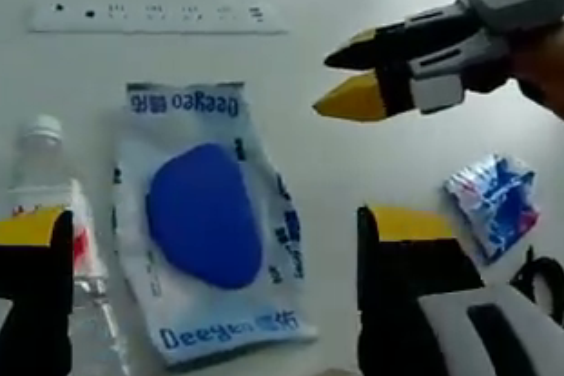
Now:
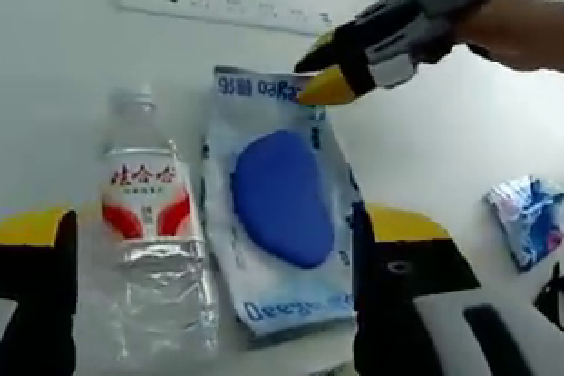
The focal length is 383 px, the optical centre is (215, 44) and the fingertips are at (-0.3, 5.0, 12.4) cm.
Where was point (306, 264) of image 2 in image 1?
[231, 284]
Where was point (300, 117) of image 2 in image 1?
[222, 128]
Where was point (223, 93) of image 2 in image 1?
[136, 112]
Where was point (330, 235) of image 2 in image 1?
[258, 251]
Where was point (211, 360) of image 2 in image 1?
out of view
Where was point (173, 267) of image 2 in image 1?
[78, 302]
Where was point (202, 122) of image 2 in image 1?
[113, 145]
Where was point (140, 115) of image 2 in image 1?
[41, 147]
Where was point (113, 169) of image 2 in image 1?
[12, 208]
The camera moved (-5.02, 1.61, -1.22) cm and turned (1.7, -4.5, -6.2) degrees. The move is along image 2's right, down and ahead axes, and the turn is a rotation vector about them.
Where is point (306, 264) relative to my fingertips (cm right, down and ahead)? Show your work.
Same point in image 1: (231, 284)
Lens distortion: too large to triangulate
Estimated depth ≈ 21.3 cm
Right of the camera ≈ 5.8 cm
Down from the camera ≈ 14.1 cm
Offset = (right, down, depth) − fingertips = (5.8, 14.1, 21.3) − (-0.3, 5.0, 12.4) = (6.1, 9.1, 8.9) cm
Between the fingers? no
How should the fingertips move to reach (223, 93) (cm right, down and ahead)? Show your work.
Same point in image 1: (136, 112)
Lens distortion: small
With the camera's turn undone = (136, 112) rotated by (-1.7, 4.5, 6.2) degrees = (159, 115)
Disparity in x = 159 − 223 = -64 px
Pixels from centre = 159 − 215 = -56 px
Depth = (focal length × move right − pixels from centre × move ahead) / disparity = (383 × (-5.02) − (-56) × (-1.22)) / (-64) = (-1922.66 − 68.32) / (-64) = -1990.98 / (-64) = 31.1 cm
Right of the camera = (x − centre x) × depth / focal length = (223 − 215) × 31.1 / 383 = 0.6 cm
Down from the camera = (y − centre y) × depth / focal length = (93 − 44) × 31.1 / 383 = 4.0 cm
Offset = (right, down, depth) − fingertips = (0.6, 4.0, 31.1) − (-0.3, 5.0, 12.4) = (0.9, -1.0, 18.7) cm
Between the fingers? no
